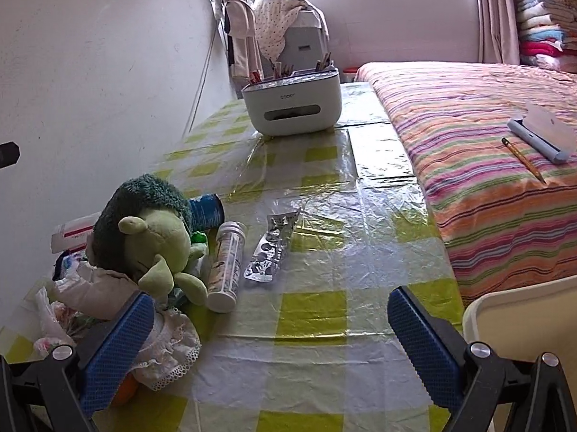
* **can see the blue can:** Yep
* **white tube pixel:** 228,265
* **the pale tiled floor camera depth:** No pale tiled floor in view
